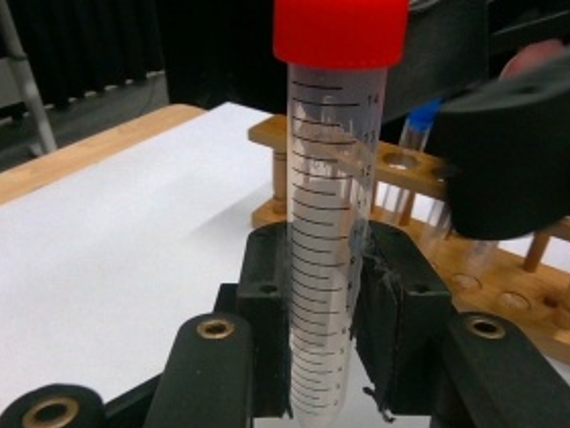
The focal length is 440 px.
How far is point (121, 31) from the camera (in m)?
2.19
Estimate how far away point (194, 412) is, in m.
0.05
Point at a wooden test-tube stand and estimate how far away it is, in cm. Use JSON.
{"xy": [544, 298], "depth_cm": 28.0}
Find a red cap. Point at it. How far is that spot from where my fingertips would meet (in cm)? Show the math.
Where the fingertips would meet: pixel (320, 274), depth ≈ 11.4 cm
Red cap: pixel (338, 35), depth ≈ 6.0 cm
Forward = object depth - fingertip depth = 6.0 - 11.4 = -5.4 cm
Right of the fingertips ≈ -0.2 cm
Down from the fingertips ≈ -3.6 cm
Total distance = √(forward² + right² + down²) = √((-5.4)² + (-0.2)² + (-3.6)²) = 6.5 cm
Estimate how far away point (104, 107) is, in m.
2.16
